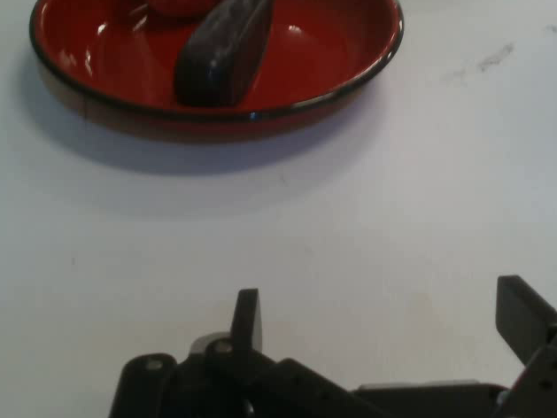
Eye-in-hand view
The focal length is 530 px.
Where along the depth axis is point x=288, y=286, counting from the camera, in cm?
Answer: about 25.4 cm
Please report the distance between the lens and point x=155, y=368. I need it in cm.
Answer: about 11.8 cm
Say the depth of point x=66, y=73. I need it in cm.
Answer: about 30.0 cm
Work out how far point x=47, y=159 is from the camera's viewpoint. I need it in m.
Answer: about 0.306 m
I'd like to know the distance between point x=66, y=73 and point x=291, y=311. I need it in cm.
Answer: about 18.3 cm
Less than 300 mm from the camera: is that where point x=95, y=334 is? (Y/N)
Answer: Y
